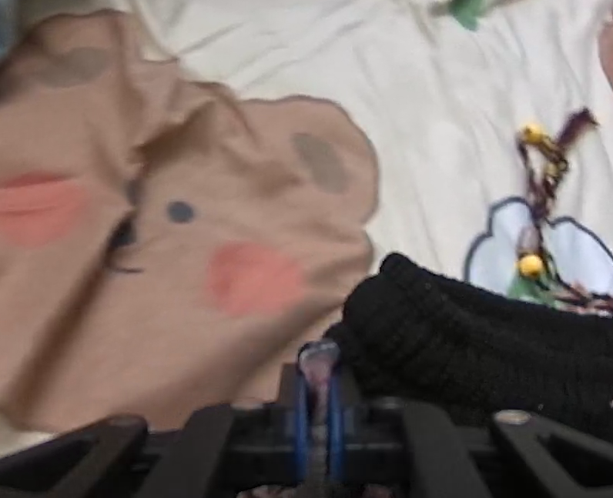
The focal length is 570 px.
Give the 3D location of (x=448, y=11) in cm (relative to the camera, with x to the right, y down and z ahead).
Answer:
(9.5, -15.8, 34.1)

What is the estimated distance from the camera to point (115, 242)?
0.207 meters

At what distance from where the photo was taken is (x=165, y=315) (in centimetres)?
20.2

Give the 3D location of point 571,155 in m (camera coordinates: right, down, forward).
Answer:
(0.170, -0.060, 0.328)

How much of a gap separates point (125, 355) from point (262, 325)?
0.176ft

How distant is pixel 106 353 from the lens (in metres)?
0.188

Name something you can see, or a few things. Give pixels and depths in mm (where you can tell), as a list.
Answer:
- shirred elastic waistband (470, 340)
- cream bear-print sheet (393, 23): 317 mm

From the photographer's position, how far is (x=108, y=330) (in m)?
0.192

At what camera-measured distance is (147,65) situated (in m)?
0.231

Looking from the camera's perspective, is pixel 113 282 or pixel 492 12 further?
pixel 492 12

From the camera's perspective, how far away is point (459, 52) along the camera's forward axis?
0.328m

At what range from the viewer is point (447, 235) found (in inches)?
10.53

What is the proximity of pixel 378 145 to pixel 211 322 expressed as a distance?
0.417 ft

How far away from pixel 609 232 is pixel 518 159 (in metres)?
0.078

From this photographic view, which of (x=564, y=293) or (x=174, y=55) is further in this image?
(x=564, y=293)

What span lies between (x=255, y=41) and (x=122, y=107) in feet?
0.283

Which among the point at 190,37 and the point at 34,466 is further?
the point at 190,37

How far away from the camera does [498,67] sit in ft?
1.107
